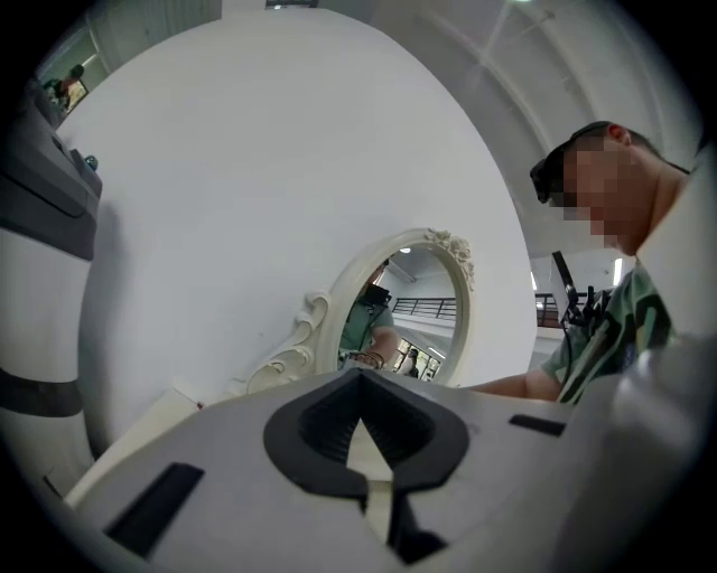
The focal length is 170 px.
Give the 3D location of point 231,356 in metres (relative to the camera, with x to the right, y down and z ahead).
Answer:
(-0.289, 0.159, 0.313)

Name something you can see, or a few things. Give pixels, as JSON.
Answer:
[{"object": "mirror", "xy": [408, 308]}]

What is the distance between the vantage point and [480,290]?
0.67 m

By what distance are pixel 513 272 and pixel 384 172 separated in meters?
1.05

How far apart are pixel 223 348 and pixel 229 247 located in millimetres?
227

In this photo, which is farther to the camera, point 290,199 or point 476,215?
point 476,215

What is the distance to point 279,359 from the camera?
0.33 m

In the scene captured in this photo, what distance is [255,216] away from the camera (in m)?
0.34

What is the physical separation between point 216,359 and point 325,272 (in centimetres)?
33.1

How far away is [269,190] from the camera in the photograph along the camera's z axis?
1.159 ft

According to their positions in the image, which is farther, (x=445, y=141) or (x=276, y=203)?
(x=445, y=141)

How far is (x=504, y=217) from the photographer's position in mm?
901

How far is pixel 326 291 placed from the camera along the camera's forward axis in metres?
0.41

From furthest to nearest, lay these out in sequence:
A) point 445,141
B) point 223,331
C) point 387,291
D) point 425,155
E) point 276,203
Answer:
1. point 445,141
2. point 425,155
3. point 387,291
4. point 276,203
5. point 223,331

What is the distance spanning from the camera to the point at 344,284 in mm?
394

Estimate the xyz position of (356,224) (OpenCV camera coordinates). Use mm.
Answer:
(-7, -167, 440)

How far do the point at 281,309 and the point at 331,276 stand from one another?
14.0 cm

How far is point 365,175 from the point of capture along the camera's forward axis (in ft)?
1.49
